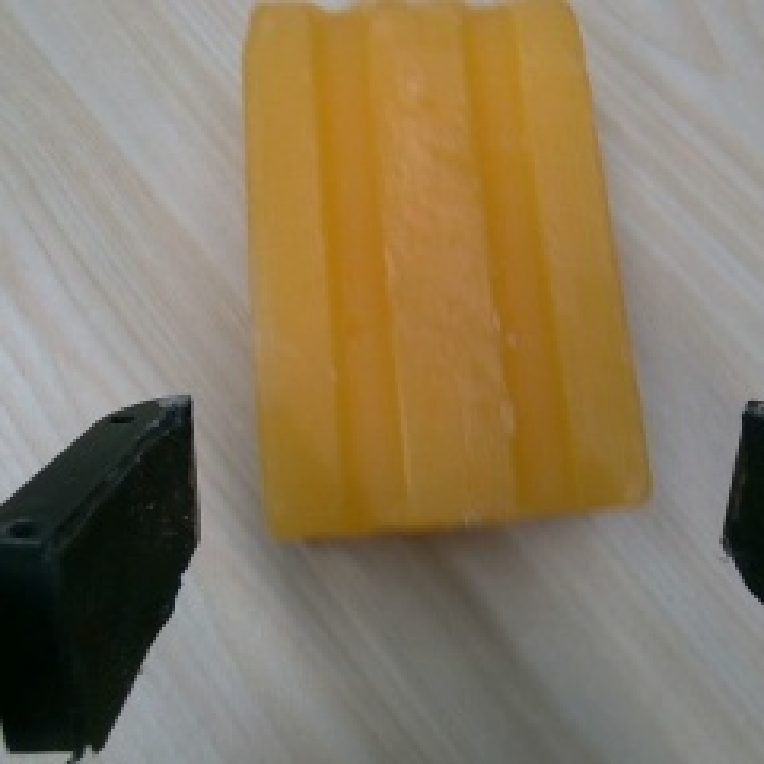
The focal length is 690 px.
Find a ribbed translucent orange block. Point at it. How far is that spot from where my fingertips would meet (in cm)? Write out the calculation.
Where the fingertips would meet: at (448, 421), depth: about 11.2 cm
Ribbed translucent orange block: at (453, 418), depth: about 12.4 cm
Forward = object depth - fingertip depth = 12.4 - 11.2 = 1.2 cm
Right of the fingertips: about 0.2 cm
Down from the fingertips: about 0.0 cm
Straight-line distance = sqrt(forward^2 + right^2 + down^2) = sqrt(1.2^2 + 0.2^2 + 0.0^2) = 1.2 cm
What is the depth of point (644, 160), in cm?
16.9
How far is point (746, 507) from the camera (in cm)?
9.1
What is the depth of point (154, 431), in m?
0.084
